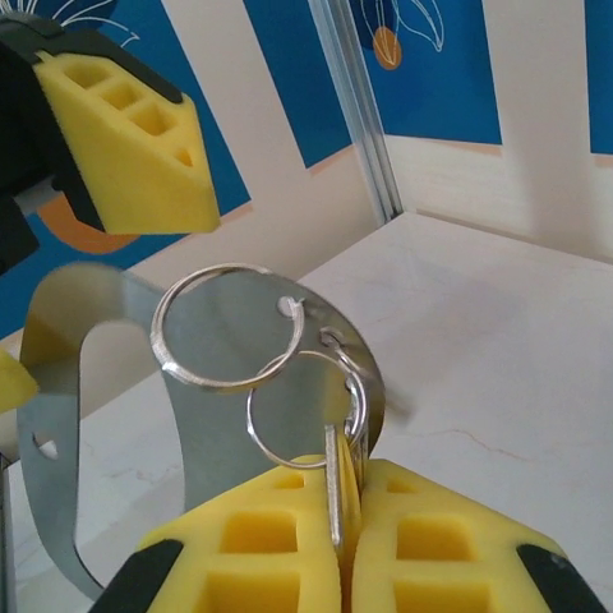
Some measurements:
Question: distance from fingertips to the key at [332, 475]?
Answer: 23 millimeters

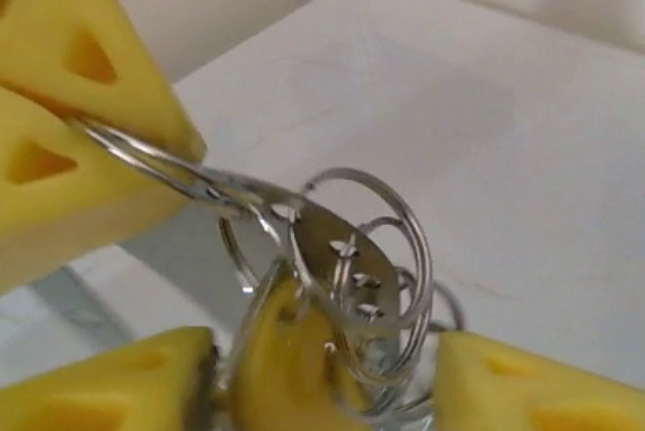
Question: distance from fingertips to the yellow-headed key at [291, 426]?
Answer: 10 millimeters

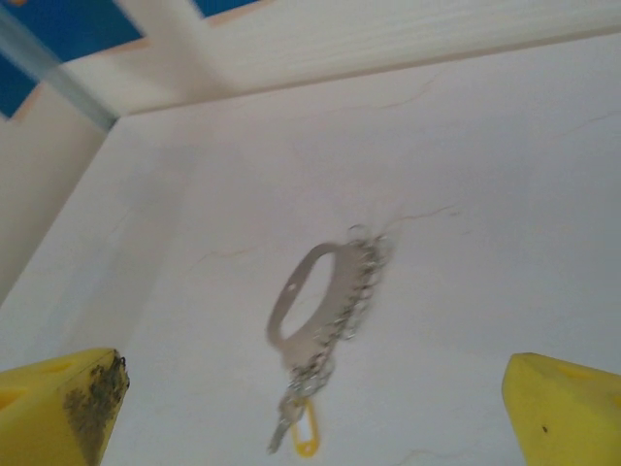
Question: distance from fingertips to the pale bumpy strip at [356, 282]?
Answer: 290 millimeters

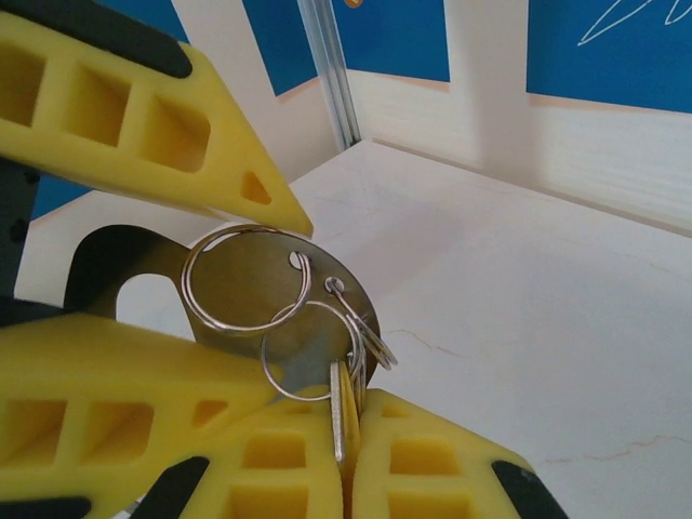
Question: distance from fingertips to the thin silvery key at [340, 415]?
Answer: 20 millimeters

